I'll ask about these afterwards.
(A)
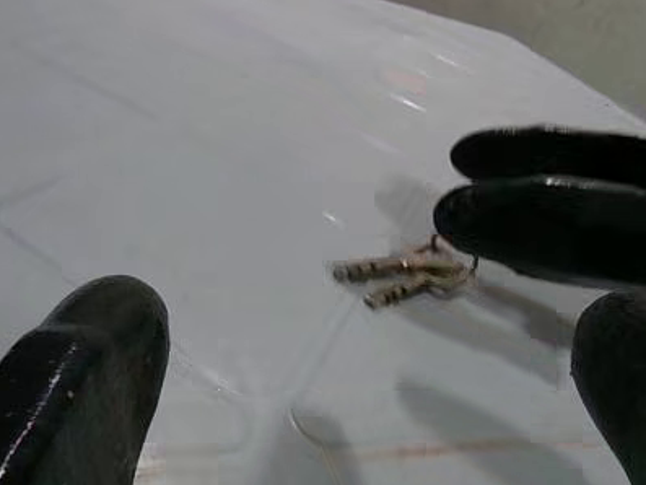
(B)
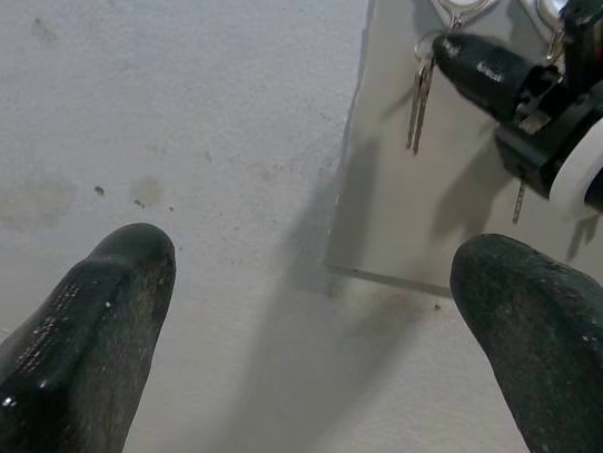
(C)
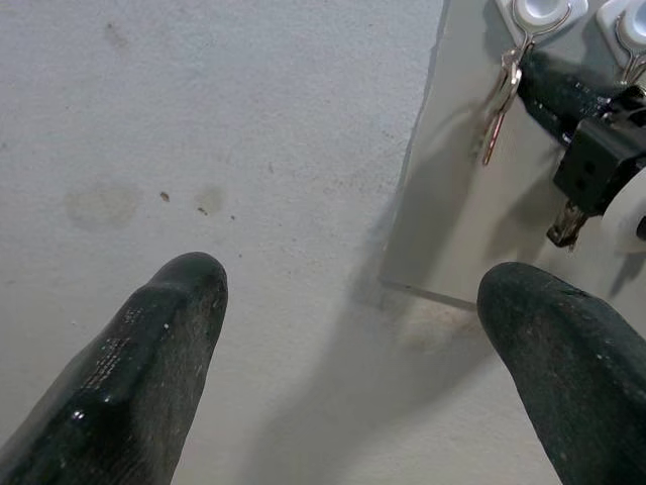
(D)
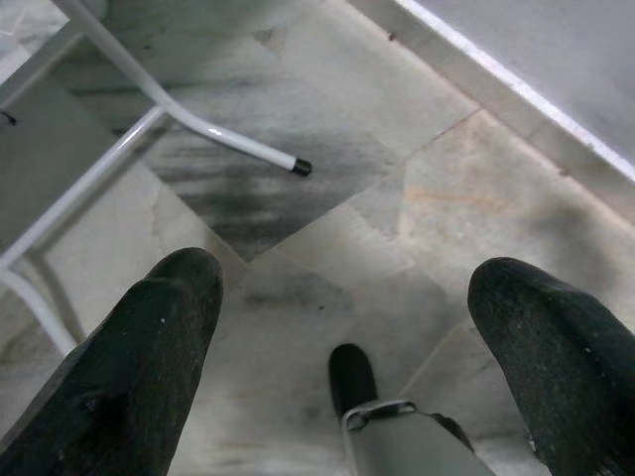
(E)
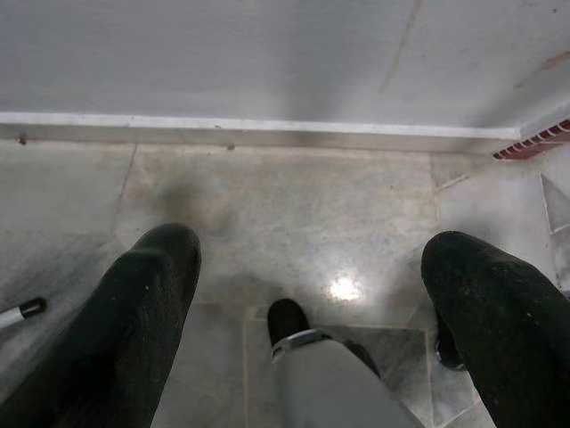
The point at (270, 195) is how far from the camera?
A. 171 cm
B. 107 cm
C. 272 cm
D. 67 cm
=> D
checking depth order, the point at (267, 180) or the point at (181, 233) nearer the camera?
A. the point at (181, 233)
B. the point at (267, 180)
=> A
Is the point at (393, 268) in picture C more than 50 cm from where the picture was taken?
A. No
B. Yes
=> A
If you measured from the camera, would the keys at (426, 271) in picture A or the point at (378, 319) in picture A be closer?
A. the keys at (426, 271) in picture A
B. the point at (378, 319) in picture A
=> B
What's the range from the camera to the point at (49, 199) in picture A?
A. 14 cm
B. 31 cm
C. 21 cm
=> C
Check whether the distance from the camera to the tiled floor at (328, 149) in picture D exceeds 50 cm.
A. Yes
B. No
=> A
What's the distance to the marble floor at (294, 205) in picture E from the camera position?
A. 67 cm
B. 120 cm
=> A
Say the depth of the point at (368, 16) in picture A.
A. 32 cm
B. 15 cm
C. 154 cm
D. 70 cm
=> D
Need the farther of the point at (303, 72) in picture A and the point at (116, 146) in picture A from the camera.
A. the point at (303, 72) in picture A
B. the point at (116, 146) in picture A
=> A
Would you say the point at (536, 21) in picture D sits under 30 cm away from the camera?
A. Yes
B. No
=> B
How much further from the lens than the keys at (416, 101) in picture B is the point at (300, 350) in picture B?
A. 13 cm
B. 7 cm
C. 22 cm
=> B
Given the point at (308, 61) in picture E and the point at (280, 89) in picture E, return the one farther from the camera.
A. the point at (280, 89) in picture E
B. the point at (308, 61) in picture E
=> A
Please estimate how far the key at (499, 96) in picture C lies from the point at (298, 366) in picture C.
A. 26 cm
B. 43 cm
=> A
